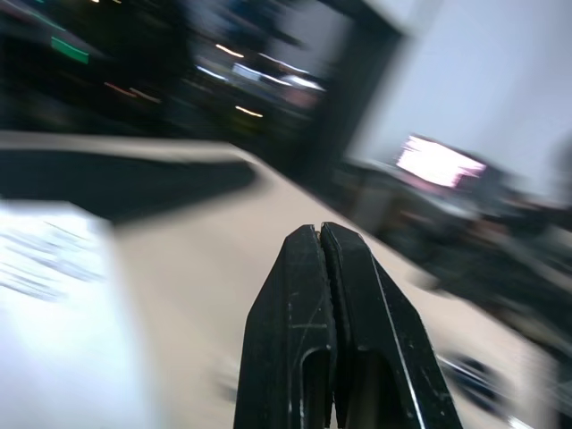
pixel <274, 187> camera depth - 77 cm.
lens-to-pixel <64, 222> distance - 37 cm.
range pixel <362, 259> to pixel <65, 308> - 31 cm.
3D distance between pixel <105, 298> and pixel <46, 264> - 6 cm.
deeper of pixel <24, 88> and pixel <65, 308> - Pixel <24, 88>.
Distance (pixel <64, 222>, pixel <24, 88>) - 69 cm.
